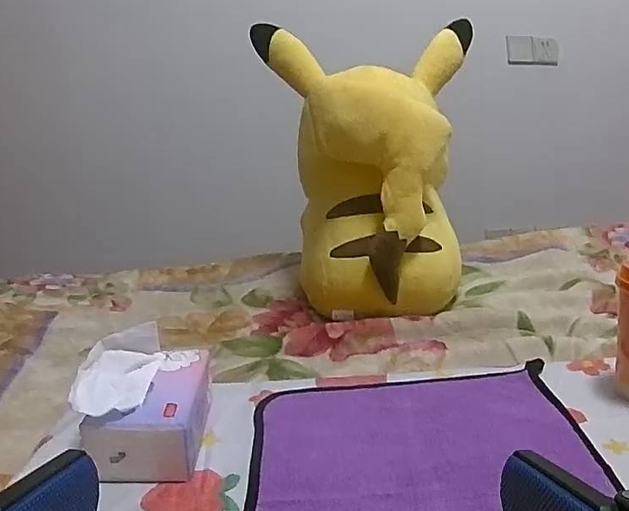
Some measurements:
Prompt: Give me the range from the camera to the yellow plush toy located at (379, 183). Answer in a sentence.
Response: The yellow plush toy located at (379, 183) has a depth from the camera of 851 millimetres.

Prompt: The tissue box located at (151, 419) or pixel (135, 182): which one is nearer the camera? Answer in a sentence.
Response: Of the two, the tissue box located at (151, 419) and pixel (135, 182), the one nearest the camera is the tissue box located at (151, 419).

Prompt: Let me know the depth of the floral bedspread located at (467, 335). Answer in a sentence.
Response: The scene depth at the floral bedspread located at (467, 335) is 794 millimetres.

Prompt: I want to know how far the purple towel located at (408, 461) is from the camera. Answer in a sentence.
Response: The camera's distance to the purple towel located at (408, 461) comes out to 493 millimetres.

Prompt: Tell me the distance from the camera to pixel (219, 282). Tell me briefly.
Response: From the lens, pixel (219, 282) is about 1074 millimetres away.

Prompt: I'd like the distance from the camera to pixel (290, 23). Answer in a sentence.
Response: Seen from the camera, pixel (290, 23) lies at a depth of 1748 millimetres.

